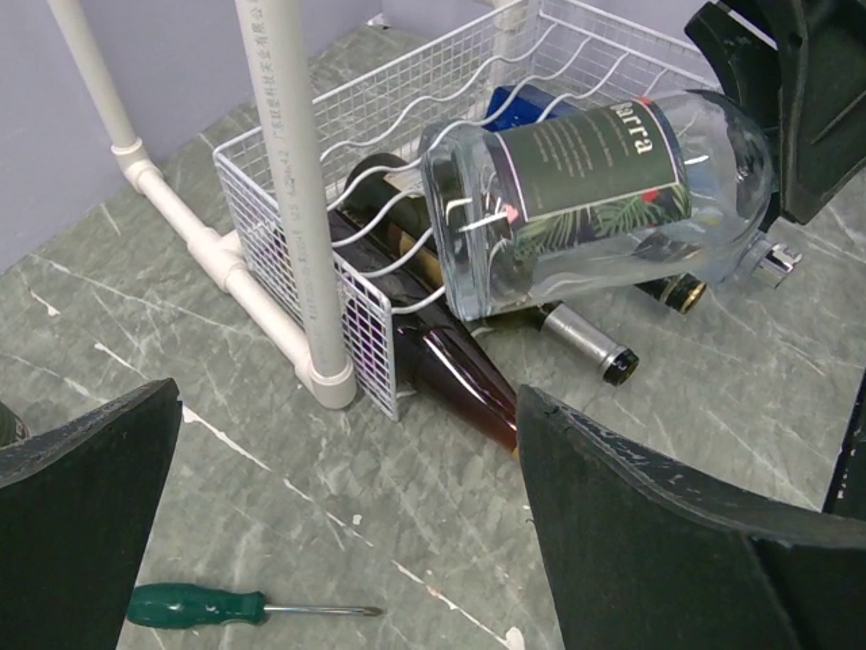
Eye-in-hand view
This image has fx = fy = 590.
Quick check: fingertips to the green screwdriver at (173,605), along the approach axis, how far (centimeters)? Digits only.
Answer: 1.2
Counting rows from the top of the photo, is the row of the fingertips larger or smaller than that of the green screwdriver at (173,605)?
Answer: smaller
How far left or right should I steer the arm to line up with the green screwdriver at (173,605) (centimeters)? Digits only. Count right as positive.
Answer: -11.6
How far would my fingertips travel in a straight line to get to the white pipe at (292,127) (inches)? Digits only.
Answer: 6.3
